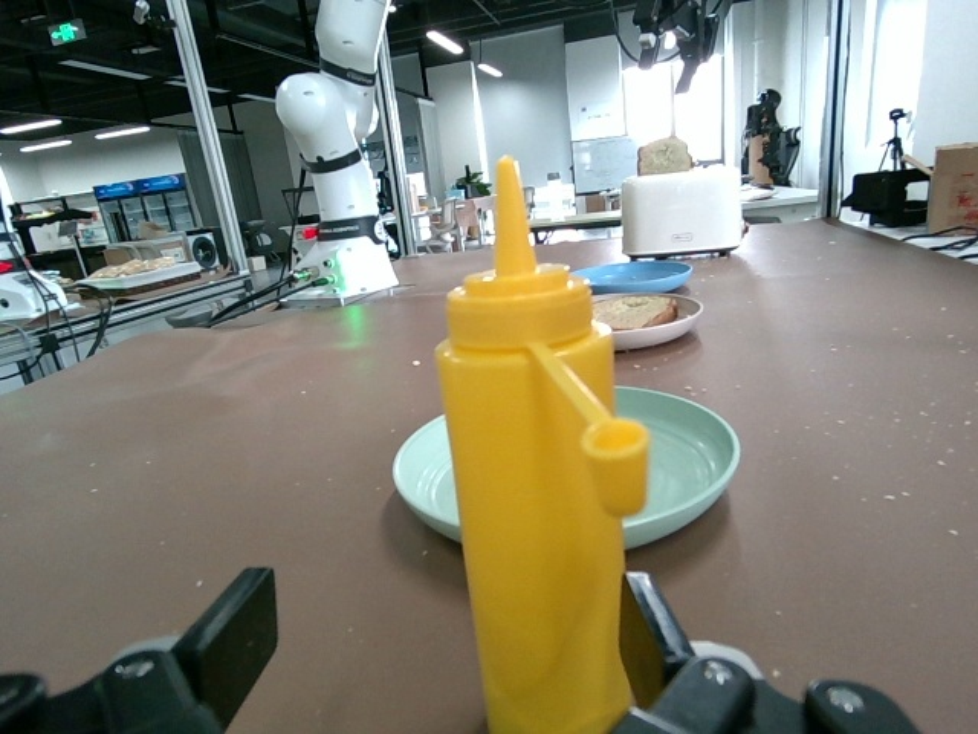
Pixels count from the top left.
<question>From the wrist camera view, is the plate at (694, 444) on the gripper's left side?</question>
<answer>no</answer>
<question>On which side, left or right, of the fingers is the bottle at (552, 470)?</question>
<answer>right</answer>
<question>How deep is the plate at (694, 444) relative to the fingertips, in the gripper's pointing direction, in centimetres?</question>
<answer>19.5 centimetres</answer>
